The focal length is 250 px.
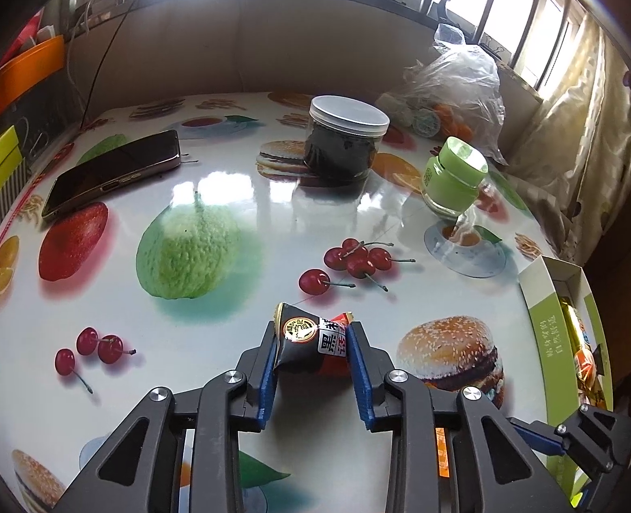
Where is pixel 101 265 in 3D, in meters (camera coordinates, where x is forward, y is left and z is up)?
(0.124, 0.146, -0.004)

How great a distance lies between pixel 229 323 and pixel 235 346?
1.3 centimetres

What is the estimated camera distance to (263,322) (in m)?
0.129

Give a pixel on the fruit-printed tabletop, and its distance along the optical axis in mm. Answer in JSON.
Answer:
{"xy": [217, 197], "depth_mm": 178}

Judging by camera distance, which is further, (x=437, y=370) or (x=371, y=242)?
(x=371, y=242)

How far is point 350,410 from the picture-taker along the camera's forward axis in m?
0.108

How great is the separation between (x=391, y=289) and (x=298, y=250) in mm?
66

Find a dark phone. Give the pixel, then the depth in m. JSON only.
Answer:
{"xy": [115, 176], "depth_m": 0.163}

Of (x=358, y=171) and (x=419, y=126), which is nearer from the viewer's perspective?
(x=358, y=171)

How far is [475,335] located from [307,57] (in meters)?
0.451

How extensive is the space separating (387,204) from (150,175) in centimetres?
21.3

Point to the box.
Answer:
(545, 318)

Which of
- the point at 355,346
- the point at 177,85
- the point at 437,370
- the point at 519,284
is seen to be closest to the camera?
the point at 355,346

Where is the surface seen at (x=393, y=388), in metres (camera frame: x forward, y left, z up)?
(0.071, -0.026, -0.043)

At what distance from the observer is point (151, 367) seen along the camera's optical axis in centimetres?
10.0

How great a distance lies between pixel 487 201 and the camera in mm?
264

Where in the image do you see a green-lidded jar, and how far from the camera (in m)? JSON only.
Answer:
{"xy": [456, 180], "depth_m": 0.189}

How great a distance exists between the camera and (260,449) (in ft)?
0.293

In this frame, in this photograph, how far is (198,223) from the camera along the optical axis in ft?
0.523

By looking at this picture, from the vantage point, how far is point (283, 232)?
0.549ft

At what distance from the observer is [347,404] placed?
0.360 ft
